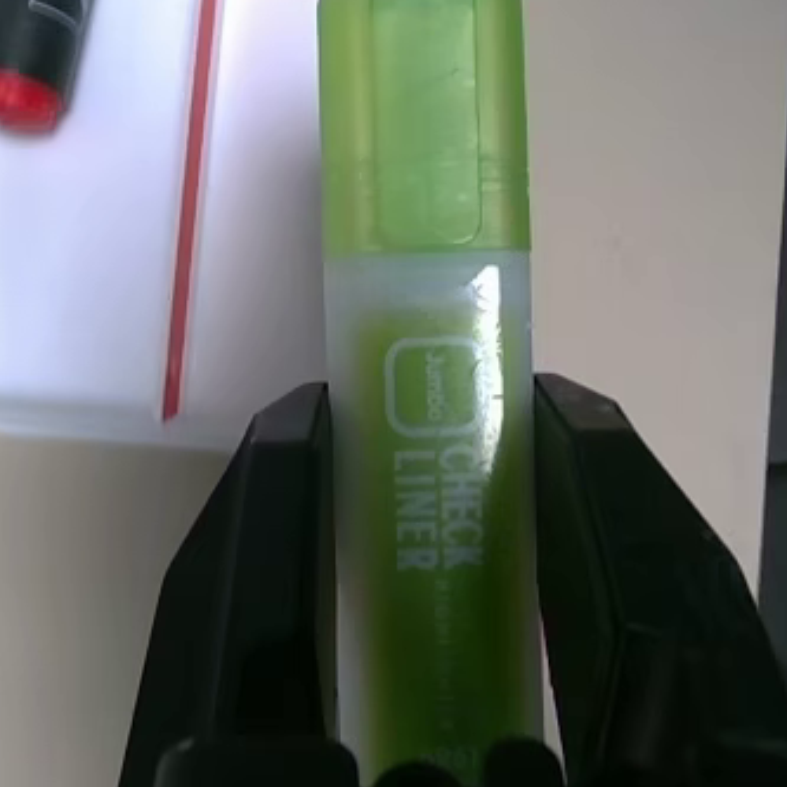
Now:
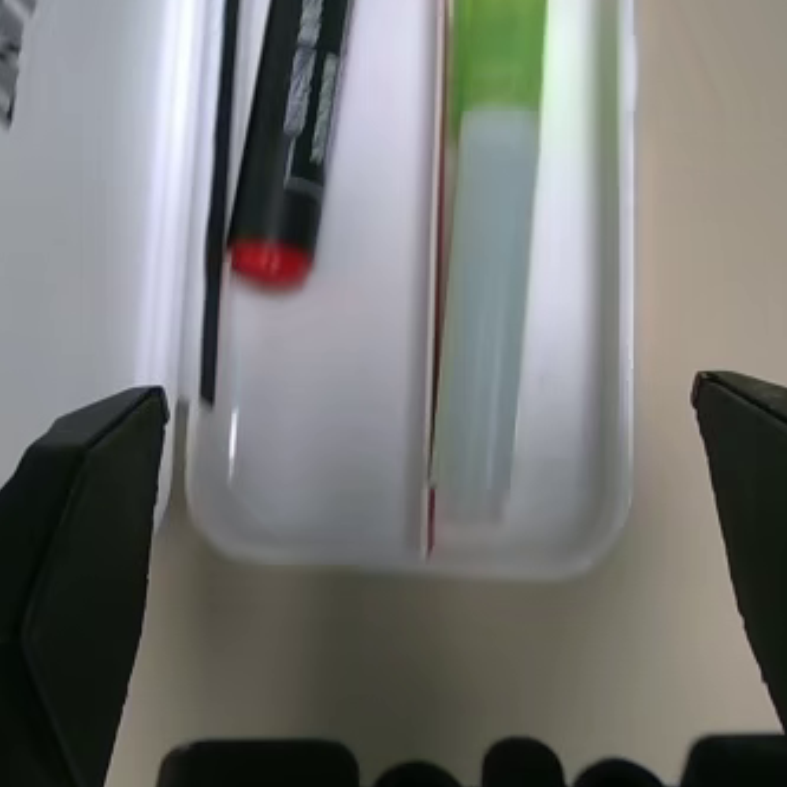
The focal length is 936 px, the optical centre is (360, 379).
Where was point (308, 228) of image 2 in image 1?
[60, 60]
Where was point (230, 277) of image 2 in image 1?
out of view
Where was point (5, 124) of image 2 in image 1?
out of view
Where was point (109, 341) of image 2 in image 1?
out of view
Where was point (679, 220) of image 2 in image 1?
hidden
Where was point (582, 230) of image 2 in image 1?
hidden
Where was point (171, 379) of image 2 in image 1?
out of view
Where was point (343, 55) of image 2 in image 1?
out of view
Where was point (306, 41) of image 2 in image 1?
out of view
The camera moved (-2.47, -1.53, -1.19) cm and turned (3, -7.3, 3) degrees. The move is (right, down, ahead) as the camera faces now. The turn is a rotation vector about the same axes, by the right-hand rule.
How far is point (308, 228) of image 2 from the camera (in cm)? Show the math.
Match in image 1: (60, 60)
Lens distortion: small
Without the rotation = (60, 60) rotated by (-3, 7.3, -3) degrees = (176, 135)
Disparity in x = 176 - 308 = -132 px
Pixels from centre = 176 - 360 = -184 px
Depth = (focal length * move right - pixels from centre * move ahead) / disparity = (936 * (-2.47) - (-184) * (-1.19)) / (-132) = (-2311.92 - 218.96) / (-132) = -2530.88 / (-132) = 19.2 cm
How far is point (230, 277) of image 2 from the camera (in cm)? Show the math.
Match in image 1: out of view, so can't triangulate
Depth by eye: about 19.3 cm
